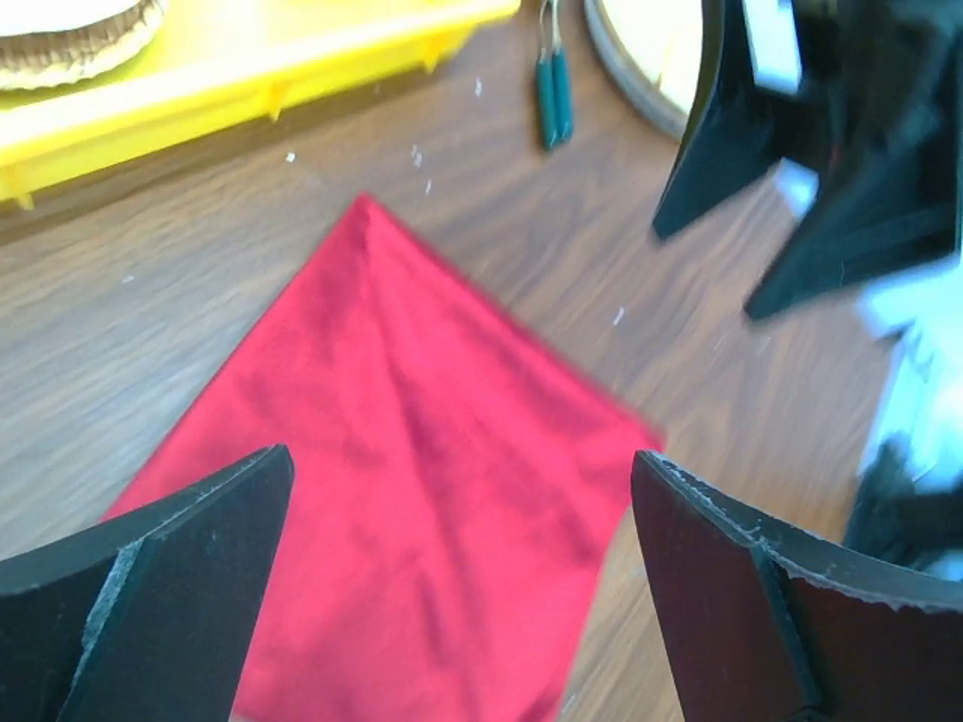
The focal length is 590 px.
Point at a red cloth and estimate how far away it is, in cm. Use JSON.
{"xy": [459, 500], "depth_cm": 31.7}
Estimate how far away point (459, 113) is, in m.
0.41
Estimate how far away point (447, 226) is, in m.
0.37
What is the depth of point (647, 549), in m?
0.13
